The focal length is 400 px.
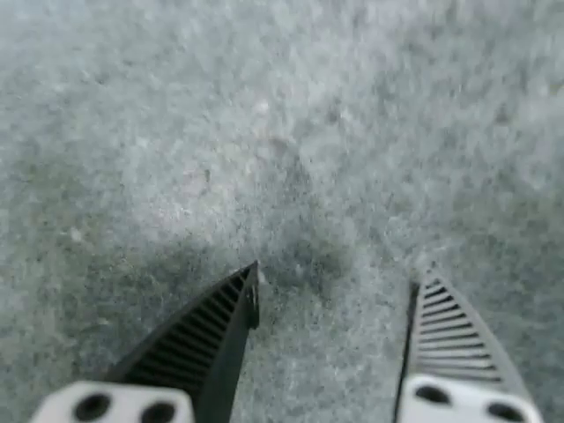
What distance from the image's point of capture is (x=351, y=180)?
0.165m

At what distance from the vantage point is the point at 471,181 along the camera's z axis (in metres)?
0.160

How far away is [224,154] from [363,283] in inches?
3.13

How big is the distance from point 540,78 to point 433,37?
0.156ft

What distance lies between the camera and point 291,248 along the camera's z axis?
0.530 feet

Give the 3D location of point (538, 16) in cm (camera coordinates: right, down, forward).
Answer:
(11.1, -8.4, 17.2)

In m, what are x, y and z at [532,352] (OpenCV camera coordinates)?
(0.091, 0.052, 0.145)

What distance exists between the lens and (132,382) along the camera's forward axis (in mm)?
80

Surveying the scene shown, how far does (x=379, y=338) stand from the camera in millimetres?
151

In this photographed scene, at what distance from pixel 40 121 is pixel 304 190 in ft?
0.420

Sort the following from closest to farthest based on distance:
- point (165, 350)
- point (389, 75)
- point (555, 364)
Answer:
1. point (165, 350)
2. point (555, 364)
3. point (389, 75)

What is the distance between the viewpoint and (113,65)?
18.9cm

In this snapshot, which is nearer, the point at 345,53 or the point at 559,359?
the point at 559,359

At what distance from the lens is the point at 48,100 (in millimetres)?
188

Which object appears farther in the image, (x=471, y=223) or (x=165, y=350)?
(x=471, y=223)

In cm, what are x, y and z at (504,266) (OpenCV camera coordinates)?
(8.4, 2.2, 15.2)

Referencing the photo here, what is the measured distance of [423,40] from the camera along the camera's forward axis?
0.176 m

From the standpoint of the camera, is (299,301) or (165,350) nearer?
(165,350)

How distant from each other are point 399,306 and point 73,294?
0.434 feet

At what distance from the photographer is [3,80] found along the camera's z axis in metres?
0.194

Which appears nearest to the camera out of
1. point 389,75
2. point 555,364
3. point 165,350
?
point 165,350

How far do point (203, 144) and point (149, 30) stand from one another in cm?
6.7

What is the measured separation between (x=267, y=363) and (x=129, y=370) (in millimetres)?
80
